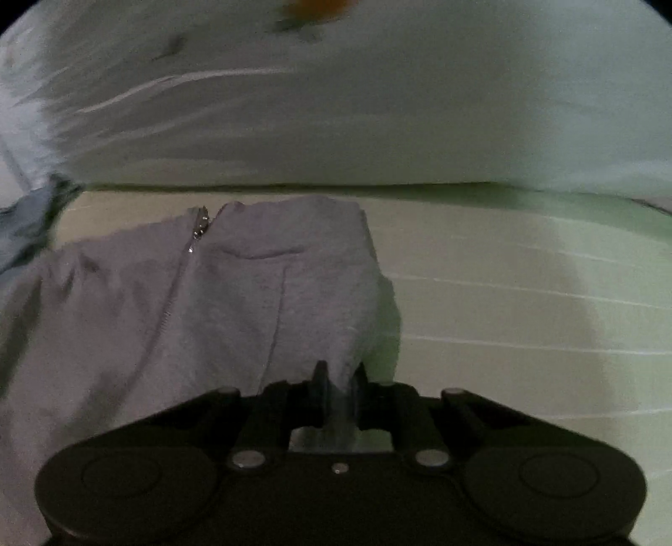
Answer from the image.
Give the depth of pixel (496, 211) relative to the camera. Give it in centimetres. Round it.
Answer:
Depth: 24 centimetres.
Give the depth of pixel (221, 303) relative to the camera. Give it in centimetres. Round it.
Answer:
Depth: 18 centimetres.
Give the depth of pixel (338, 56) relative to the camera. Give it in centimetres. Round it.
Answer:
Depth: 15 centimetres.
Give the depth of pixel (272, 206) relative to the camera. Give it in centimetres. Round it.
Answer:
Depth: 22 centimetres.
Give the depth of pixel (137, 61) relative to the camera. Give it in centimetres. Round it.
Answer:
Depth: 15 centimetres.
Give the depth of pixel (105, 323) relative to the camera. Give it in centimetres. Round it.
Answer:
Depth: 18 centimetres.
